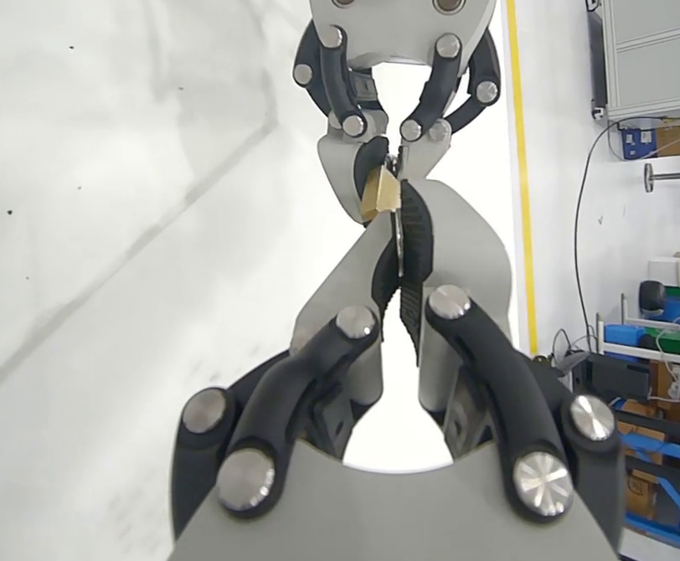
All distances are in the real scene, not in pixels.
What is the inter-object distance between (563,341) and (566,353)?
0.098 m

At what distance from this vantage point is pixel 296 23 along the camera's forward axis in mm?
264

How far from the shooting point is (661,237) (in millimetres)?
4036

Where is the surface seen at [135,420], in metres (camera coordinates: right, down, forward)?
(-0.107, 0.073, 0.229)

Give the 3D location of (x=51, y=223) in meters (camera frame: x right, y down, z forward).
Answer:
(-0.140, -0.027, 0.198)

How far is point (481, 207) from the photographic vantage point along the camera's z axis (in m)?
0.434

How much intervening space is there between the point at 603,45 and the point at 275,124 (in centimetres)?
349.4

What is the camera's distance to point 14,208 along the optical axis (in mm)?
188

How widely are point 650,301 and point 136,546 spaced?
4263 mm

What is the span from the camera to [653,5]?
207.4 cm

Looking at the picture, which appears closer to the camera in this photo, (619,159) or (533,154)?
(533,154)

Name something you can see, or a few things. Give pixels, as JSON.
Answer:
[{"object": "lock", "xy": [379, 197]}, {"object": "key", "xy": [396, 247]}]

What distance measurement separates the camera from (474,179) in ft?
1.385

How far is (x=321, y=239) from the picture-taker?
29.4 centimetres

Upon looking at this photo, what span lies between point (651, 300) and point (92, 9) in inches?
170.36

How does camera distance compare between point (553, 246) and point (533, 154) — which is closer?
point (533, 154)

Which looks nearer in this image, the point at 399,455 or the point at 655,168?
the point at 399,455

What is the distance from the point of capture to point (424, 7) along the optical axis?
0.135 m
